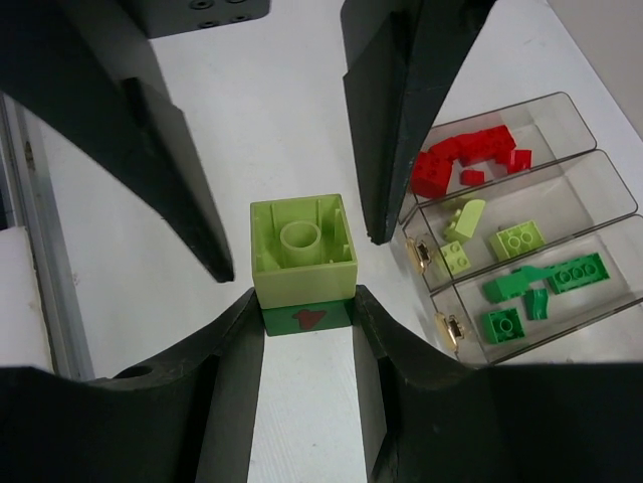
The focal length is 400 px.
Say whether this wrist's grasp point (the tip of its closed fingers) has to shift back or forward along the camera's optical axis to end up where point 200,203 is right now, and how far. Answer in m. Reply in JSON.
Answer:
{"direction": "back", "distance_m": 0.041}

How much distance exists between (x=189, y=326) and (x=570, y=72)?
0.58m

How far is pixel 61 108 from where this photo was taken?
7.4 centimetres

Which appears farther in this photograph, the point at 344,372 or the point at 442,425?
the point at 344,372

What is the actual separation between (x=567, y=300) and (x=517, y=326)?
81 millimetres

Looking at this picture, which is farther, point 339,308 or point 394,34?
point 339,308

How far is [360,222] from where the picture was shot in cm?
44.6

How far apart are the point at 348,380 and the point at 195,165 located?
12.89 inches

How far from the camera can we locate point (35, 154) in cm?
44.6

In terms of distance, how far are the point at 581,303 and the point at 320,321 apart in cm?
40.4

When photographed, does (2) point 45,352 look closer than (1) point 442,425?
No

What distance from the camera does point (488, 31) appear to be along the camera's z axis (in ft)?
1.78

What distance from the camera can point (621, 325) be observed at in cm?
43.0

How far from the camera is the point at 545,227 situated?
1.504ft

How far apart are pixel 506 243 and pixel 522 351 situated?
0.12 meters

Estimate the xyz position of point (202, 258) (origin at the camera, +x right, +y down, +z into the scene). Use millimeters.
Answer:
(-37, 4, 120)

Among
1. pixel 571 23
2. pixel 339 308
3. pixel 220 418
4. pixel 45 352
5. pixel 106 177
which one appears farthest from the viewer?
pixel 571 23

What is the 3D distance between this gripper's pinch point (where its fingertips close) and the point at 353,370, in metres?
0.27

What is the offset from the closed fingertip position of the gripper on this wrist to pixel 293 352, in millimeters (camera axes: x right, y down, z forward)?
(-25, 90, 251)

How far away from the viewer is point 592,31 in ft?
1.70

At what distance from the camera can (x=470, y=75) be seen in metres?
0.52

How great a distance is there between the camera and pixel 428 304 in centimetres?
42.4

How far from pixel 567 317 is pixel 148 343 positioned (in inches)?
17.38

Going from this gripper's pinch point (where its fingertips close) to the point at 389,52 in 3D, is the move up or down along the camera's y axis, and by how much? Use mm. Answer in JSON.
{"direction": "up", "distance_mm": 62}

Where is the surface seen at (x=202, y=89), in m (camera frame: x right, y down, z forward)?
(-0.149, -0.190, 0.484)

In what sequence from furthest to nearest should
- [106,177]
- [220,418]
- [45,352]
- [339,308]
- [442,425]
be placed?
[106,177] → [45,352] → [339,308] → [220,418] → [442,425]

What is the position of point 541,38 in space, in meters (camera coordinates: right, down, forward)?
(0.302, -0.285, 0.545)
